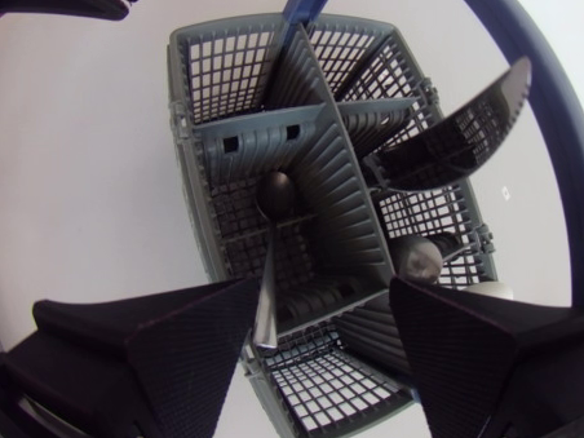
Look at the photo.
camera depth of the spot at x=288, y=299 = 15 cm
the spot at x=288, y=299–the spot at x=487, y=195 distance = 31 cm
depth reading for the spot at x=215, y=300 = 8 cm
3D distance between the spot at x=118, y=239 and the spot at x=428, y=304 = 22 cm
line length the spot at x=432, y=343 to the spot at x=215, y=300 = 6 cm
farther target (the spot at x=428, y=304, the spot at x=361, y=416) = The spot at x=361, y=416
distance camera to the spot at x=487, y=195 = 32 cm
